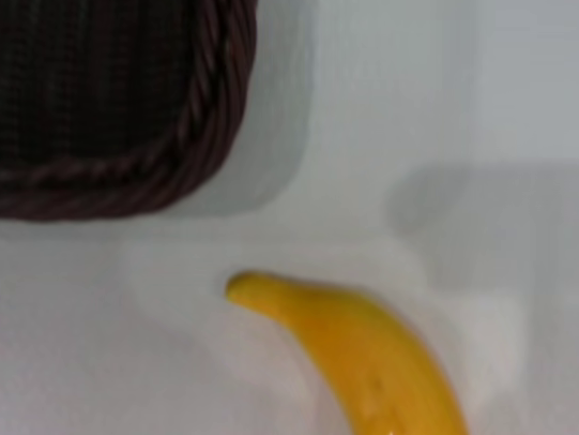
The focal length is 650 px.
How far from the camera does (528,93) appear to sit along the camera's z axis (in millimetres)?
277

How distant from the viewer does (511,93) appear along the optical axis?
0.910 ft

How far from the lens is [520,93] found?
277mm

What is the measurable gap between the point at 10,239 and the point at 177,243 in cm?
7.4

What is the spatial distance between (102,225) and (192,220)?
39 millimetres

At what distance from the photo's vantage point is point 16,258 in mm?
286

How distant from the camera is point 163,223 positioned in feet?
0.926

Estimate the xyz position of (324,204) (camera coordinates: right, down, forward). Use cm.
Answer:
(1.5, -0.6, 27.6)

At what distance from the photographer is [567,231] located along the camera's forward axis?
10.51 inches

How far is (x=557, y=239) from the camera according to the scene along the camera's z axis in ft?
0.875

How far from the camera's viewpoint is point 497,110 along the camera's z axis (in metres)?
0.276

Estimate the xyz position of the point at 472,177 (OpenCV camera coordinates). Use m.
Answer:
(0.077, -0.017, 0.273)

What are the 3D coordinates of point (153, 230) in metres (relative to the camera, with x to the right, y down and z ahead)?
(-0.059, 0.006, 0.282)

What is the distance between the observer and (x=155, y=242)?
0.923ft

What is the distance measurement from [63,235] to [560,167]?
0.214 m
